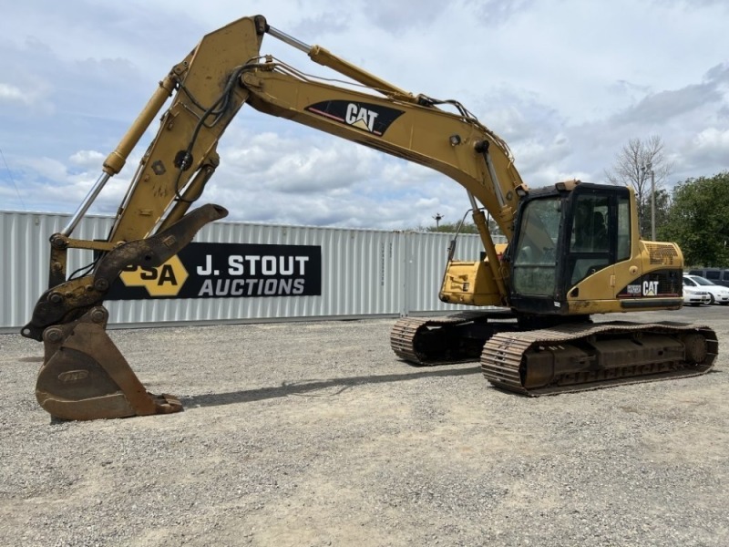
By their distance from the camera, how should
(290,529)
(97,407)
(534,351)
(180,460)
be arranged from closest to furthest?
(290,529) → (180,460) → (97,407) → (534,351)

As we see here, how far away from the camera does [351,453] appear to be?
17.3 feet

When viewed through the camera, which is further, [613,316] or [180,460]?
[613,316]

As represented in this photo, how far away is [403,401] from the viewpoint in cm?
714

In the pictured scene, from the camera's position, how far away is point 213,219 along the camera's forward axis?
6996 millimetres

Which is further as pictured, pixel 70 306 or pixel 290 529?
pixel 70 306

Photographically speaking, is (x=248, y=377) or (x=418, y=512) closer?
(x=418, y=512)

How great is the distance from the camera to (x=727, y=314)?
22266 millimetres

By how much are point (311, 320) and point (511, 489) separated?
12.7 metres

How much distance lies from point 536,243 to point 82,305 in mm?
5880

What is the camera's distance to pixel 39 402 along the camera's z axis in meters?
5.89

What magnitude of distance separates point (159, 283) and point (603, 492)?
41.4 feet

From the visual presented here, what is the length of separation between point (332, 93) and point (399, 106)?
99 cm

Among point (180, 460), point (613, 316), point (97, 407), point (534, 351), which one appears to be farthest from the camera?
point (613, 316)

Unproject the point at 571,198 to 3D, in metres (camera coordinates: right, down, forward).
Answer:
(2.76, -1.00, 8.02)

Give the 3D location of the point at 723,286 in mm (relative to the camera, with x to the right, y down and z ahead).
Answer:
(17040, 626, 28500)

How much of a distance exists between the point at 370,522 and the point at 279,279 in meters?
12.8

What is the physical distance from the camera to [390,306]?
59.4 ft

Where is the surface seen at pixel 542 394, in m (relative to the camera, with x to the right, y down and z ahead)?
(2.24, 1.52, 7.56)

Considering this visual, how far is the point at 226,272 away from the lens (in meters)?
15.7

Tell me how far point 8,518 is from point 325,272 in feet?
43.5

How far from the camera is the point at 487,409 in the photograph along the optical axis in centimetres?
686

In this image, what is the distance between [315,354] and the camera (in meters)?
11.1
